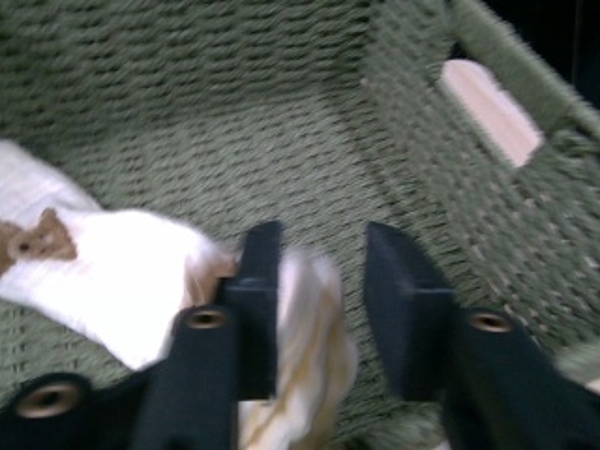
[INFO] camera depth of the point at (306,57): 300 mm
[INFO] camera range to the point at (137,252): 223 mm
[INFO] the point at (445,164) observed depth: 248 mm
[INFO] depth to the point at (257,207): 257 mm
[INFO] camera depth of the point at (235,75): 294 mm
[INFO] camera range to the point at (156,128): 292 mm
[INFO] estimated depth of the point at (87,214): 232 mm
